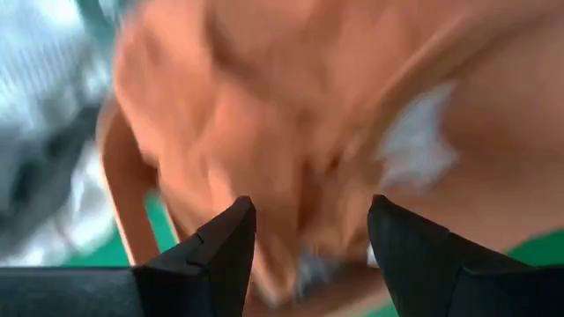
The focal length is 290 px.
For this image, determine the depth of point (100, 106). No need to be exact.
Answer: 26 cm
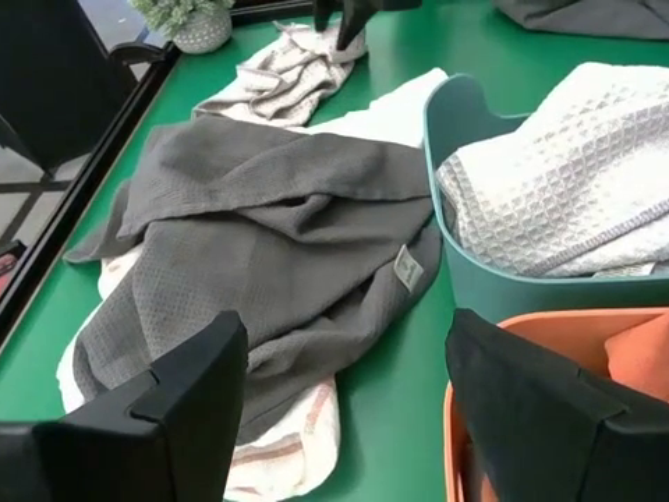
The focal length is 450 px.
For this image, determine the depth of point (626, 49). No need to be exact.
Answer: 51 cm
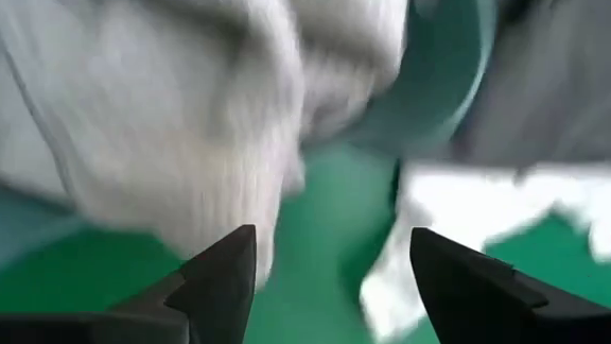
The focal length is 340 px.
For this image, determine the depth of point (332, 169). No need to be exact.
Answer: 27 cm
